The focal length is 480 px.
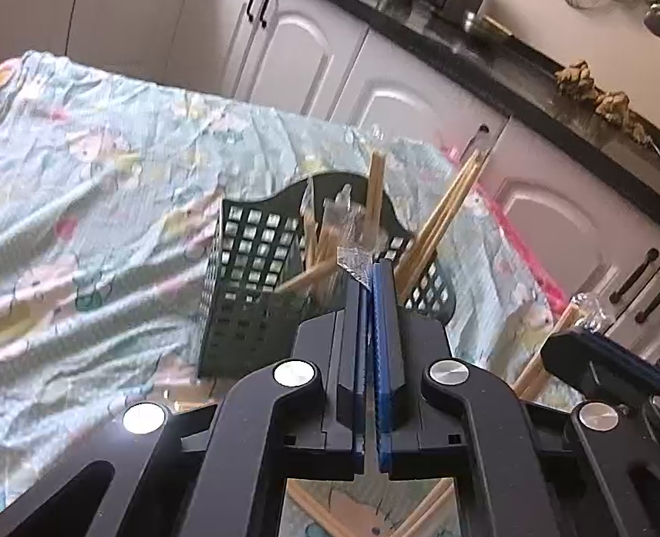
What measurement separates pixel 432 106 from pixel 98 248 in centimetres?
72.6

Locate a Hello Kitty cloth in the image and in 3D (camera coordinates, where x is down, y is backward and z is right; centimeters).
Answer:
[53,263], at (0.7, -36.7, -24.1)

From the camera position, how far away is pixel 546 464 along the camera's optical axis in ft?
0.226

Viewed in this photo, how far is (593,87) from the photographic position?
1.014 meters

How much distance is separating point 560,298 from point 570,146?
280 mm

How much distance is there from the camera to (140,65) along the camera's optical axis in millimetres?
1517

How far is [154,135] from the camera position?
556 millimetres

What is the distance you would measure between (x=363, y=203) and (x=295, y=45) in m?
0.940

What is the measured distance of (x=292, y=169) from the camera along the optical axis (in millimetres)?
614

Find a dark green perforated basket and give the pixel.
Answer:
(254, 286)

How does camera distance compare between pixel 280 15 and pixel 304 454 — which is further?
pixel 280 15

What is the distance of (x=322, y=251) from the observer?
26.6cm

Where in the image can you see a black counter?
(516, 62)

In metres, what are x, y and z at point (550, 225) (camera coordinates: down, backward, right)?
(-0.066, -0.802, 0.402)

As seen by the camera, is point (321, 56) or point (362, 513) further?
point (321, 56)

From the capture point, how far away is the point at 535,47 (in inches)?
47.22

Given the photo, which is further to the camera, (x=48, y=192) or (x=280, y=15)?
(x=280, y=15)

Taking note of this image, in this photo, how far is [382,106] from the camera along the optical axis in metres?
0.996

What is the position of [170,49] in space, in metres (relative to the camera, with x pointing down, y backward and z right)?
(-0.775, -1.549, -0.603)

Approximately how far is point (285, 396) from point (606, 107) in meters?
1.181
